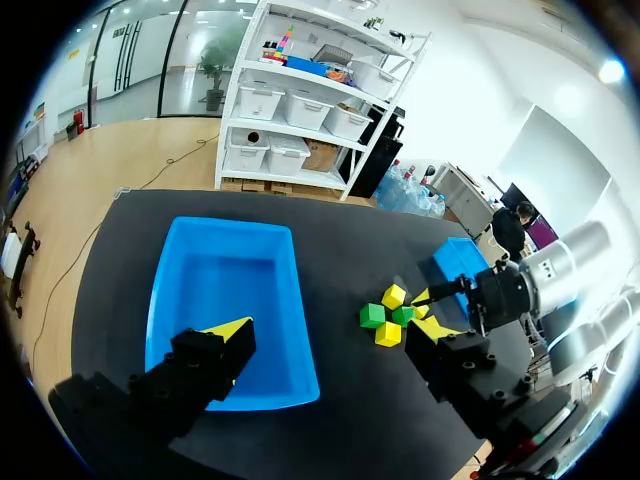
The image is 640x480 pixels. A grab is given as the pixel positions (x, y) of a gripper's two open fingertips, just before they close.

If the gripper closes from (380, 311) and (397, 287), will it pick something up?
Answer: Yes

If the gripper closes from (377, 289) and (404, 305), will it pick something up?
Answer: No

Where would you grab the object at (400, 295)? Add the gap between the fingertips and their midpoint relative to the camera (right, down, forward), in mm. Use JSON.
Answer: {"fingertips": [[383, 309], [387, 285]], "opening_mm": 56, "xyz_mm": [102, 96, 366]}

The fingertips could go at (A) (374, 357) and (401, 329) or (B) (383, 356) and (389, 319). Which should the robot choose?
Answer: B

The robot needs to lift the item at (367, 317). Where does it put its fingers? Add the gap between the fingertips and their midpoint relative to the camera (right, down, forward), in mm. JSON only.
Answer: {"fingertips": [[354, 315], [396, 345]], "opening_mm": 89, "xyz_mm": [74, 139, 311]}

